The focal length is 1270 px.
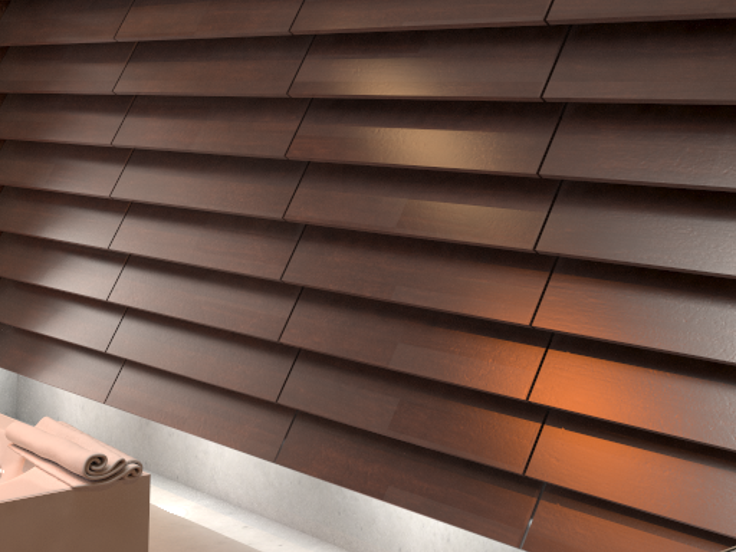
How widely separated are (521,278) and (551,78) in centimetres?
52

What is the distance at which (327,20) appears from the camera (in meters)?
3.72

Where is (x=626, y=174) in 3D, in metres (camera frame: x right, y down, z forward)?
(0.60, -0.24, 2.98)

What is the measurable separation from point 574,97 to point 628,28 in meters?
0.21

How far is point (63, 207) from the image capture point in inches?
195

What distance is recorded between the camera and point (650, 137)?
2982mm

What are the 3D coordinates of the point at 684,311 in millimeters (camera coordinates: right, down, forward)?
(725, 79, 2936)

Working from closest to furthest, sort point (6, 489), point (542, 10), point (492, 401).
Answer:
1. point (6, 489)
2. point (542, 10)
3. point (492, 401)

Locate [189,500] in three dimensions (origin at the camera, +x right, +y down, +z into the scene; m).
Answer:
(-0.62, 0.78, 4.46)

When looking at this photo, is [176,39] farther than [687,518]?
Yes

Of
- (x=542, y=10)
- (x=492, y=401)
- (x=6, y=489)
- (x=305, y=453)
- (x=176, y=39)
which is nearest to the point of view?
(x=6, y=489)

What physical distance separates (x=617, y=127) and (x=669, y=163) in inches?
7.9

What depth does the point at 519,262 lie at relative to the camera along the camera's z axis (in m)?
3.32

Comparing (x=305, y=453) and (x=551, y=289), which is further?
(x=305, y=453)

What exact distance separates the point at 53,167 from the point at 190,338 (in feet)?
3.49

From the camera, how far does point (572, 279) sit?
125 inches

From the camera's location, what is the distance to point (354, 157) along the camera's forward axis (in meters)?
3.65

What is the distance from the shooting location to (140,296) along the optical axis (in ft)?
14.8

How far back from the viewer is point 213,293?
4.25 meters

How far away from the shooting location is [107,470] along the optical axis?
8.58 feet

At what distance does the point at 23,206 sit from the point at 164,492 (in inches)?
55.0

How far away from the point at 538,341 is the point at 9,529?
1418 mm

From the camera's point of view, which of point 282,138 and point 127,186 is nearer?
point 282,138
